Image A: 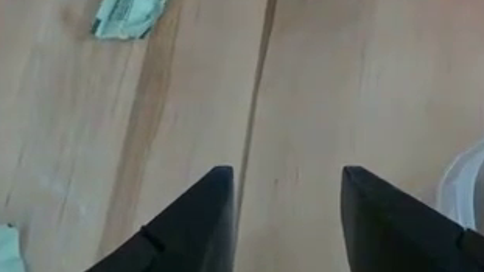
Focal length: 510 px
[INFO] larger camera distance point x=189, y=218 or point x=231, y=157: point x=231, y=157
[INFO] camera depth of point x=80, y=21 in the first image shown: 19.8 cm
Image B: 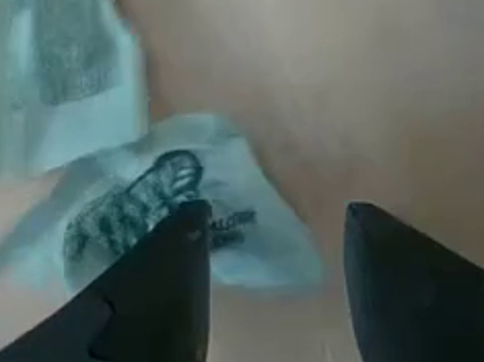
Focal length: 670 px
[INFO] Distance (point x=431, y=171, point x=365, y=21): 2.7 cm
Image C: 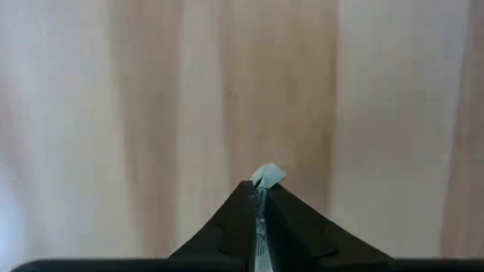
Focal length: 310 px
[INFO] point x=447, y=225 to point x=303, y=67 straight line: 8.9 cm
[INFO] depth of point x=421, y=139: 12.0 cm
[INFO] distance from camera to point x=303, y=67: 11.6 cm
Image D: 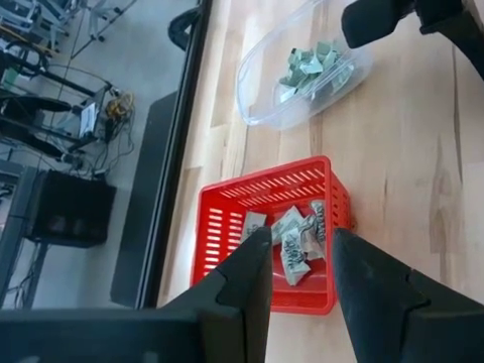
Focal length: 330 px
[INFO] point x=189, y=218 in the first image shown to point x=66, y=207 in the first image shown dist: 11.2 cm
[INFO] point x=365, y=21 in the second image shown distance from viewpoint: 11.0 cm
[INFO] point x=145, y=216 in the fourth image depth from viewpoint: 209.9 cm
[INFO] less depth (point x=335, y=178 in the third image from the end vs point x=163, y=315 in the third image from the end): point x=163, y=315 in the third image from the end
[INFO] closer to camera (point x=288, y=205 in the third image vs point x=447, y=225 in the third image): point x=288, y=205 in the third image
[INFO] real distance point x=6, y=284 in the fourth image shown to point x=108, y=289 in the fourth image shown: 68.1 cm
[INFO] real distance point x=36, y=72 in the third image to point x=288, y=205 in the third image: 11.5 cm
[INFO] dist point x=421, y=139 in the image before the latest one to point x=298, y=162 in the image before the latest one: 4.8 cm
